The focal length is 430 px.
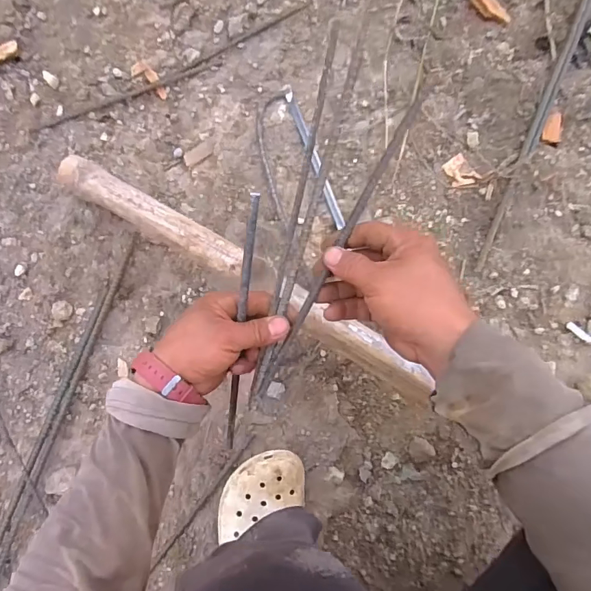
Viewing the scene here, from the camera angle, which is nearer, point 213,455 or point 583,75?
point 213,455

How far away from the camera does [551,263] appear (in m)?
0.68

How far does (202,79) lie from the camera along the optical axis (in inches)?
27.96

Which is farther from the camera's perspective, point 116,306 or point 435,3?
point 435,3

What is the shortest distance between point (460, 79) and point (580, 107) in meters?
0.17

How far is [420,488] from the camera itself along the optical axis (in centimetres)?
60.8

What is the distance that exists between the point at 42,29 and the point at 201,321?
0.63 metres

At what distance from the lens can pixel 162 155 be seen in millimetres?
685

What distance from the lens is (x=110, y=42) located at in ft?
2.28

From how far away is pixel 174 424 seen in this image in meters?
0.35

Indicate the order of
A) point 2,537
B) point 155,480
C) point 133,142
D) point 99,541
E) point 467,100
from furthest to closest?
point 467,100 → point 133,142 → point 2,537 → point 155,480 → point 99,541

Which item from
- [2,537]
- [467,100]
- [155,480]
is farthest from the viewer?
[467,100]

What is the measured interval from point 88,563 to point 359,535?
40.1 centimetres

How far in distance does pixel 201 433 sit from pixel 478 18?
77.9 cm

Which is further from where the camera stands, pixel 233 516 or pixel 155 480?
pixel 233 516

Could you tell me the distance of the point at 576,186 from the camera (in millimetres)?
710

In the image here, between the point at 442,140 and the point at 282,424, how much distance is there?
48.6 centimetres

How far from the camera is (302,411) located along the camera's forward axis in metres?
0.60

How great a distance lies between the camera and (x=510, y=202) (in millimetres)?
688

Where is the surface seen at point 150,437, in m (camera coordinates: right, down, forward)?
(-0.122, 0.119, 0.337)

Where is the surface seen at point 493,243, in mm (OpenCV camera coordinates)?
(276, -67, 672)

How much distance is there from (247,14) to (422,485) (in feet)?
2.50

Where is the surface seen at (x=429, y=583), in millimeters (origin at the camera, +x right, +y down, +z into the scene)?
(179, 392, 569)
